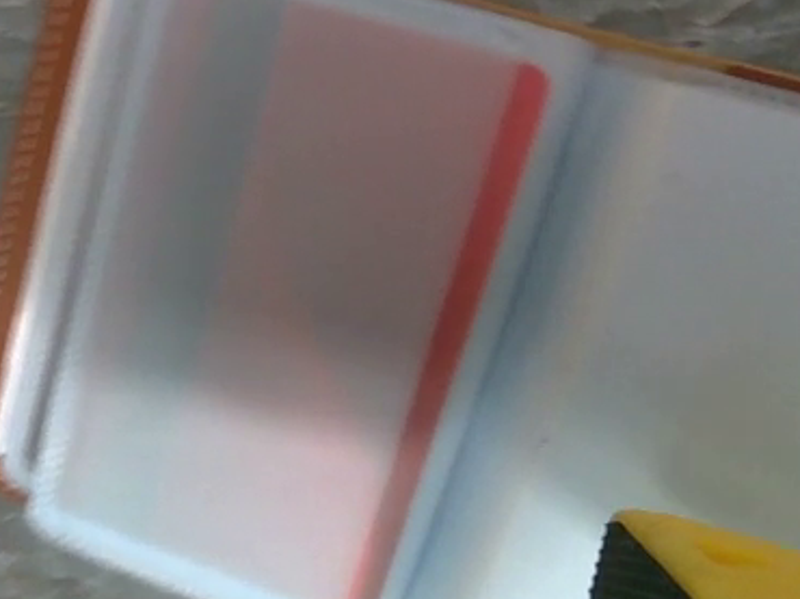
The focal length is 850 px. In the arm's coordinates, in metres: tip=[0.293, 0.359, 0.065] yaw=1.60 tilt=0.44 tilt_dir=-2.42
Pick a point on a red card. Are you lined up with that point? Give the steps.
Red card: pixel (344, 347)
Where the gripper would land: (352, 448)
Gap right in the image: about -0.002 m
Gap up in the image: about 0.015 m
Image right, in the arm's axes = (cos(yaw), sin(yaw)) = (cos(1.60), sin(1.60)) = (-0.029, 1.000)
Image up, in the arm's axes = (-sin(yaw), cos(yaw)) = (-1.000, -0.029)
Move = gap right * image right + gap up * image up = -0.002 * (-0.029, 1.000) + 0.015 * (-1.000, -0.029) = (-0.015, -0.002) m
Target = tip + move = (0.293, 0.359) + (-0.015, -0.002) = (0.278, 0.357) m
Distance to move = sqrt((-0.015)^2 + (-0.002)^2) = 0.015 m
Lined up (within 0.02 m)? 0.015 < 0.02, so yes
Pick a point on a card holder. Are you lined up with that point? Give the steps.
Card holder: pixel (74, 152)
Where the gripper would land: (352, 448)
Gap right in the image: about -0.049 m
Gap up in the image: about 0.043 m
Image right, in the arm's axes = (cos(yaw), sin(yaw)) = (cos(1.60), sin(1.60)) = (-0.029, 1.000)
Image up, in the arm's axes = (-sin(yaw), cos(yaw)) = (-1.000, -0.029)
Move = gap right * image right + gap up * image up = -0.049 * (-0.029, 1.000) + 0.043 * (-1.000, -0.029) = (-0.042, -0.050) m
Target = tip + move = (0.293, 0.359) + (-0.042, -0.050) = (0.251, 0.309) m
Distance to move = sqrt((-0.042)^2 + (-0.050)^2) = 0.065 m
Lined up (within 0.02 m)? 0.065 >= 0.02, so no
